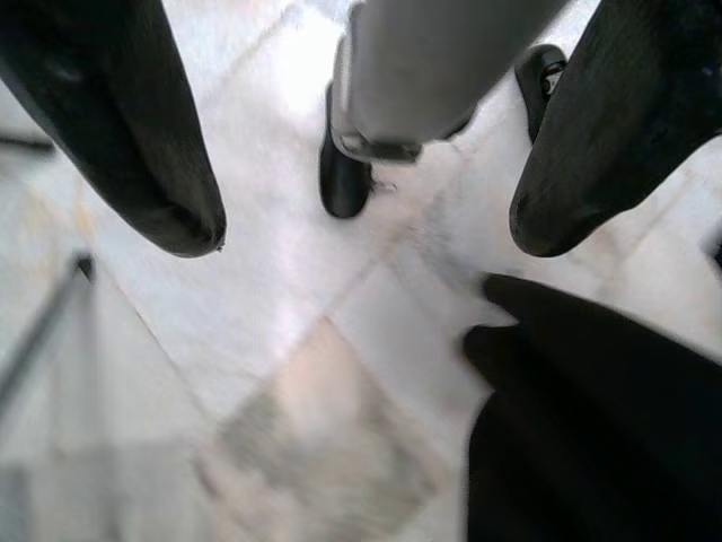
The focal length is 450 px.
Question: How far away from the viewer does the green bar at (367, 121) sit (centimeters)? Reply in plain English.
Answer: I can't tell, because I don't see any green bar.

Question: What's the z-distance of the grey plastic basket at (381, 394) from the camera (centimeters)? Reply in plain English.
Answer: This image doesn't seem to have a grey plastic basket in it.

